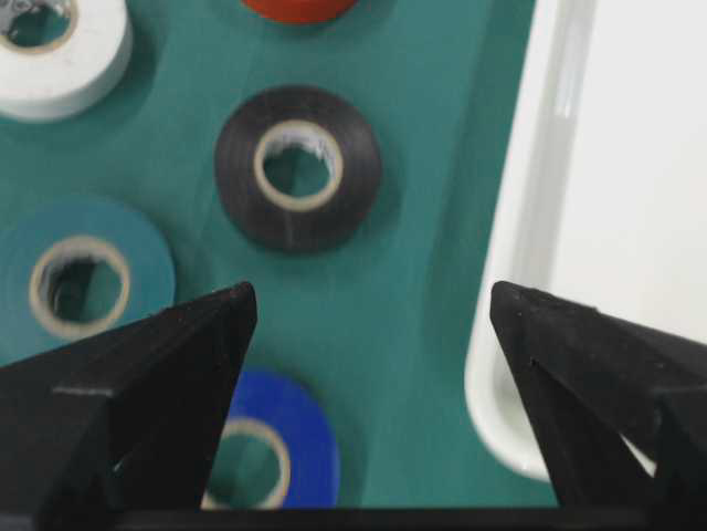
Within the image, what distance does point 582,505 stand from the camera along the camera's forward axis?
11.2cm

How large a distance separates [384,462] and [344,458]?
0.017 m

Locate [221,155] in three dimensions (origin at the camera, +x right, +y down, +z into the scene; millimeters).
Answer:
(-53, -50, 298)

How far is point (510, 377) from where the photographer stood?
0.310 metres

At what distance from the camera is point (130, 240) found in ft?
0.937

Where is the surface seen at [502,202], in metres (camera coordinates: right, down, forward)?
(0.060, -0.029, 0.282)

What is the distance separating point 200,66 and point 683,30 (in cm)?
24.1

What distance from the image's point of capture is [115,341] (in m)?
0.110

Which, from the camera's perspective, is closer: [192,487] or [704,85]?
[192,487]

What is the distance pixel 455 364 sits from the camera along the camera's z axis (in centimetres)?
31.1

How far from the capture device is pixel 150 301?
0.281m

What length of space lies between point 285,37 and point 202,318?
242 mm

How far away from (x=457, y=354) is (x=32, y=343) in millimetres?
172

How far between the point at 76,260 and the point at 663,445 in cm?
25.7

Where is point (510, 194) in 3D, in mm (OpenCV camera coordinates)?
(64, -32, 283)

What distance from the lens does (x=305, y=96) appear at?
0.309 metres

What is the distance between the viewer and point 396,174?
12.86 inches

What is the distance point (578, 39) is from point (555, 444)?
28.3cm

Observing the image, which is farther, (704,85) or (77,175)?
(704,85)

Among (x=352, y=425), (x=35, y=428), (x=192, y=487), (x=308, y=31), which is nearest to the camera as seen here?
(x=35, y=428)

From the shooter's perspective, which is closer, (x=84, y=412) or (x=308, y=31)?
(x=84, y=412)

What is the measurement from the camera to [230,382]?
139mm

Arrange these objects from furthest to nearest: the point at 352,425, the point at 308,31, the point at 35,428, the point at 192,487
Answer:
the point at 308,31 → the point at 352,425 → the point at 192,487 → the point at 35,428
